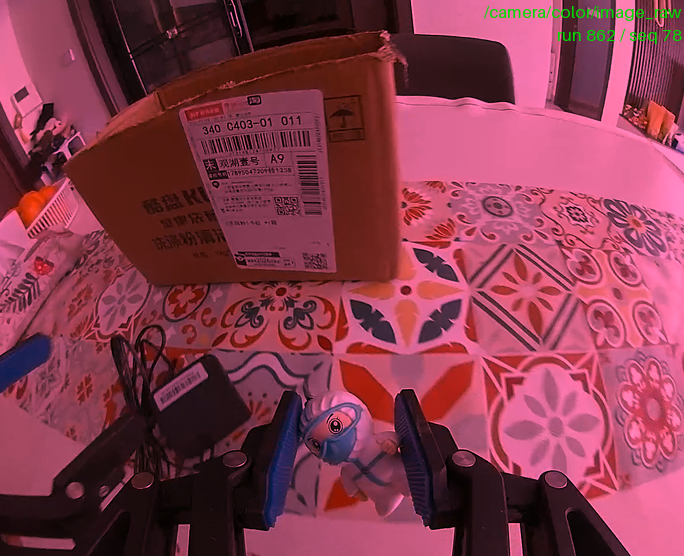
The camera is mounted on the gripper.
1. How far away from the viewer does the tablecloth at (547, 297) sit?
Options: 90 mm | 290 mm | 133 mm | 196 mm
196 mm
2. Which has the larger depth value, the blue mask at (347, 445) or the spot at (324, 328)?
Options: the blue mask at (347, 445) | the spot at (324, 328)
the spot at (324, 328)
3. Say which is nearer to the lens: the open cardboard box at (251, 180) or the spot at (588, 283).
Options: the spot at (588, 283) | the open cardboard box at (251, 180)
the open cardboard box at (251, 180)
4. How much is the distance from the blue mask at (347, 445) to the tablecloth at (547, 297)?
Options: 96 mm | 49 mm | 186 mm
186 mm
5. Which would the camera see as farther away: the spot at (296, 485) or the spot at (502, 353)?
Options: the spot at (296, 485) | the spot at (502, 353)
the spot at (502, 353)
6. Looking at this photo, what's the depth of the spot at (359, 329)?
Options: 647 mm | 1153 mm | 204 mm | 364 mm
204 mm
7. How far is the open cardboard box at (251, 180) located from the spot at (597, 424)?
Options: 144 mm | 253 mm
253 mm
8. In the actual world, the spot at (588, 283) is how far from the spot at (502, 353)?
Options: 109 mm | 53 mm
109 mm
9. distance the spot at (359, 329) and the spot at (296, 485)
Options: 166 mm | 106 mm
106 mm
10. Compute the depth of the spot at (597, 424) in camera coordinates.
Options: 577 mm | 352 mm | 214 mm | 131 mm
131 mm
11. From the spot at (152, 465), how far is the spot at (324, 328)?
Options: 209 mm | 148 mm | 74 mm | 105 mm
148 mm
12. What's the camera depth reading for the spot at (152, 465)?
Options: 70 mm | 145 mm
145 mm
